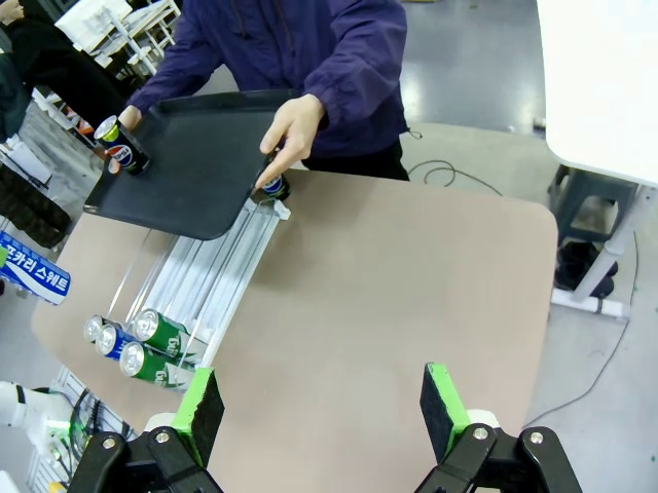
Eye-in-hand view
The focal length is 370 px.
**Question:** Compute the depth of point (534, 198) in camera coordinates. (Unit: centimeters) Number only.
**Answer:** 153.3

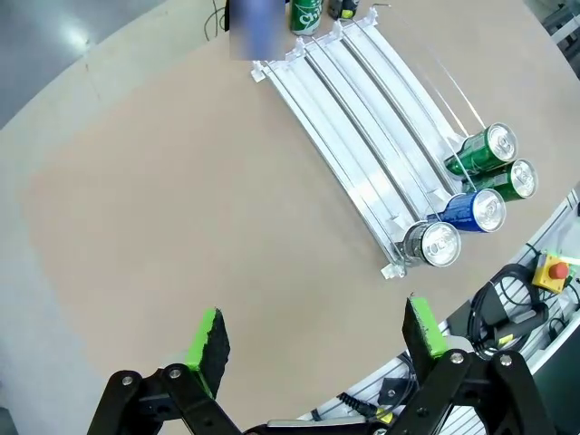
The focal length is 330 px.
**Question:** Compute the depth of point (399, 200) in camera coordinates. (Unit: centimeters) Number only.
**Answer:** 47.4

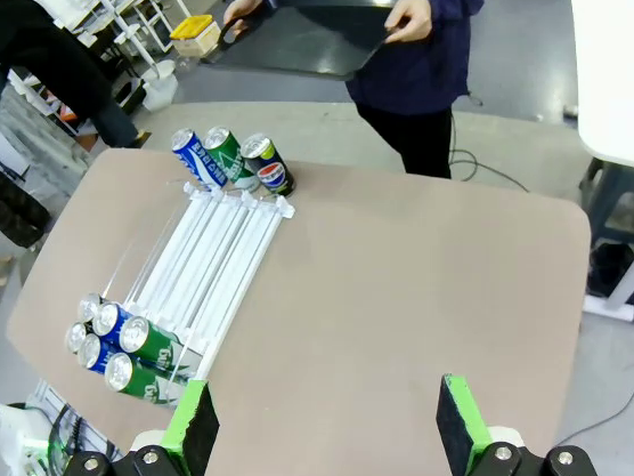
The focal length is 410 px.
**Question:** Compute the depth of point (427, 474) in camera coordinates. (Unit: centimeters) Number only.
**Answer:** 42.9

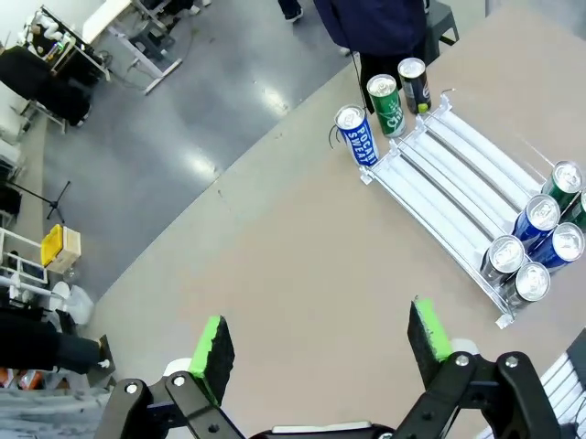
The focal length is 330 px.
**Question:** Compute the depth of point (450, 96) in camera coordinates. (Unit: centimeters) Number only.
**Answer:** 60.8

